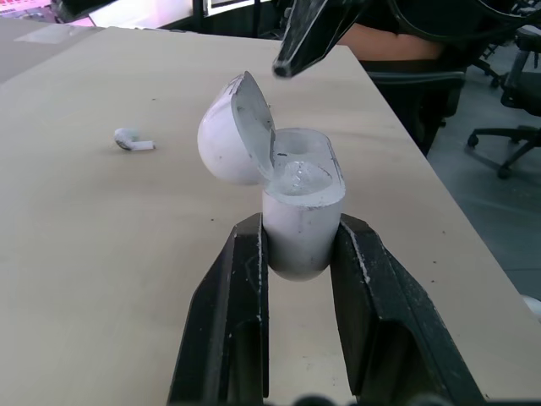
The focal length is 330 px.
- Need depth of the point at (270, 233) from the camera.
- Approximately 3.2 in.
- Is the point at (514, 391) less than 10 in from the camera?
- yes
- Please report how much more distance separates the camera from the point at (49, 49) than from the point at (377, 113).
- Close to 3.5 in.
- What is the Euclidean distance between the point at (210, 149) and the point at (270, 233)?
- 1.0 in or so.
